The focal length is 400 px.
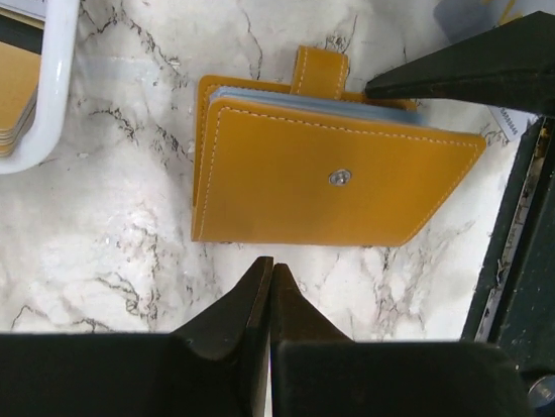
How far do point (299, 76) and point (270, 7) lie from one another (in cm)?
3.3

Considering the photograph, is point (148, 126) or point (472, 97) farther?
point (148, 126)

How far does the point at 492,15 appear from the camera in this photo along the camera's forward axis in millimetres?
187

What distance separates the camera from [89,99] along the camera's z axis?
164mm

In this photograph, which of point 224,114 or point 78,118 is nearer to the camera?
point 224,114

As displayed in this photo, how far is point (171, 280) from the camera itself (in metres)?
0.197

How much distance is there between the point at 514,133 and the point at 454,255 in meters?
0.075

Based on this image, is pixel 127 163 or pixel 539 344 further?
pixel 539 344

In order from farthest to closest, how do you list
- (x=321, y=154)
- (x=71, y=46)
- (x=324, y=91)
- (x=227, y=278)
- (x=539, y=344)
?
(x=539, y=344)
(x=227, y=278)
(x=324, y=91)
(x=321, y=154)
(x=71, y=46)

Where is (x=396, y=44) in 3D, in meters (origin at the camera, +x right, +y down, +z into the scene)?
(0.055, -0.075, 0.182)

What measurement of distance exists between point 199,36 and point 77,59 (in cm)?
4.9

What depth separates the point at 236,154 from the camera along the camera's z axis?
13.7cm

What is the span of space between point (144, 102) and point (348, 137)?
0.291 feet

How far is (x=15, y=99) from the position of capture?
0.126m

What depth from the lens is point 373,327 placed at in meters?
0.235

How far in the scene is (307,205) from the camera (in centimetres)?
16.1

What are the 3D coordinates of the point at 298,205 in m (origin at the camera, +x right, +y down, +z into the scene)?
(0.008, -0.001, 0.160)

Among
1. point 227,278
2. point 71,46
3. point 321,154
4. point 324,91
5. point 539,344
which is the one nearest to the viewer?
point 71,46

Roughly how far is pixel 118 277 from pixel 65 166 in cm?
5.7

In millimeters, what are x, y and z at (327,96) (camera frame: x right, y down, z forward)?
(21, -46, 164)

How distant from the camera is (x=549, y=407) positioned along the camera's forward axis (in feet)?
0.954

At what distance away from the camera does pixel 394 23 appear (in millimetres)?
179

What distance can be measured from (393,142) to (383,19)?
2.80 inches
